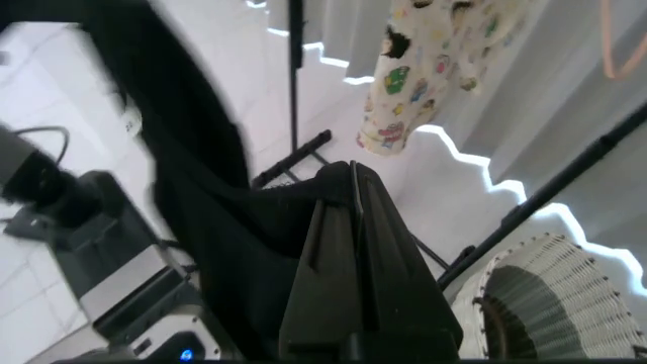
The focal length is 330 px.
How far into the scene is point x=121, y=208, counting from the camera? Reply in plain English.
The depth is 1.9 feet.
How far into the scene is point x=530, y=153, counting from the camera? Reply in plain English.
The depth is 3.8 feet.
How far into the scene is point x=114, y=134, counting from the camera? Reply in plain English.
The depth is 4.3 feet.
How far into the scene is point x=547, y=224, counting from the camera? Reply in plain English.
The depth is 4.0 feet.
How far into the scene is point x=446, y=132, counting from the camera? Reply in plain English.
The depth is 4.6 feet.
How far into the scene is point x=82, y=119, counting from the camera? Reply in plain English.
The depth is 4.4 feet.
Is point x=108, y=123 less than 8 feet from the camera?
Yes.
